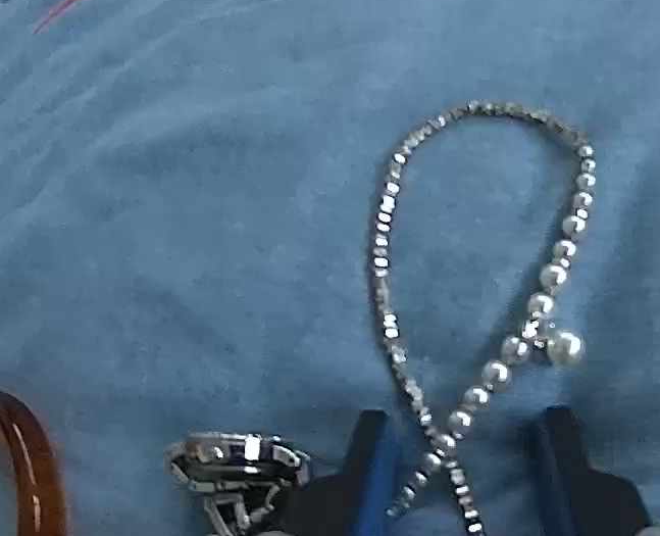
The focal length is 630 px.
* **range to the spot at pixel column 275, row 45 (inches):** 8
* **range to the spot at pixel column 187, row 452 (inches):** 5
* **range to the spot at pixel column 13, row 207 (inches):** 9
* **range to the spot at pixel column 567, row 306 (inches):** 4
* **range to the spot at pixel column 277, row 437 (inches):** 5
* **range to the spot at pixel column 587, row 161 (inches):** 5
